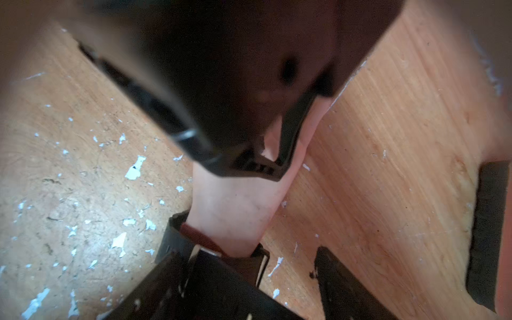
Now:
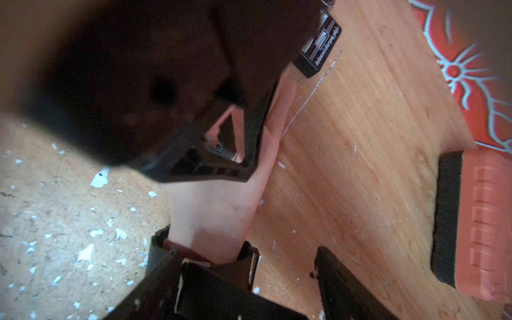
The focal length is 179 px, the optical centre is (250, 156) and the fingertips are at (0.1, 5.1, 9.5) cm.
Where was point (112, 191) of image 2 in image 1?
[144, 183]
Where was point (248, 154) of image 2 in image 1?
[283, 153]
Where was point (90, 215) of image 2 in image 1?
[124, 205]
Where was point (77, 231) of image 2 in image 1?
[112, 219]
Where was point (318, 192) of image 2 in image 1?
[343, 196]
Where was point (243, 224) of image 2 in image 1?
[261, 224]
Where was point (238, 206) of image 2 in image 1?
[260, 205]
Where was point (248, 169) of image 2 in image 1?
[282, 168]
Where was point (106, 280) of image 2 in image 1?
[136, 268]
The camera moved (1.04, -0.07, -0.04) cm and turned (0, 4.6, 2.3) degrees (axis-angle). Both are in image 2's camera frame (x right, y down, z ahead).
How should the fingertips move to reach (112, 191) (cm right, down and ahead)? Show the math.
Match in image 1: (144, 183)
Lens distortion: small
Corrected for the turn = (144, 183) rotated by (0, -4.6, -2.3) degrees = (125, 189)
Shift in x = 125 - 112 = 13 px
Pixels from centre = 125 - 250 = -125 px
Depth = (focal length · move right - pixels from centre · move ahead) / shift = (179 · 1.04 - (-125) · (-0.04)) / 13 = (186.16 - 5) / 13 = 181.16 / 13 = 13.9 cm
Right of the camera ≈ -10.7 cm
Down from the camera ≈ 2.5 cm
Offset = (right, down, depth) - fingertips = (-10.7, 2.5, 13.9) - (0.1, 5.1, 9.5) = (-10.8, -2.6, 4.4) cm
If I closed now, would that point be between the fingertips? no
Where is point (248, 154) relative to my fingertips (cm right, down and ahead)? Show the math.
Match in image 1: (283, 153)
Lens distortion: small
Corrected for the turn = (283, 153) rotated by (0, -4.6, -2.3) degrees = (268, 152)
Shift in x = 268 - 248 = 20 px
Pixels from centre = 268 - 250 = 18 px
Depth = (focal length · move right - pixels from centre · move ahead) / shift = (179 · 1.04 - 18 · (-0.04)) / 20 = (186.16 - (-0.72)) / 20 = 186.88 / 20 = 9.3 cm
Right of the camera = (x - centre x) · depth / focal length = (248 - 250) · 9.3 / 179 = -0.1 cm
Down from the camera = (y - centre y) · depth / focal length = (154 - 156) · 9.3 / 179 = -0.1 cm
Offset = (right, down, depth) - fingertips = (-0.1, -0.1, 9.3) - (0.1, 5.1, 9.5) = (-0.2, -5.2, -0.2) cm
If I closed now, would that point be between the fingertips? no
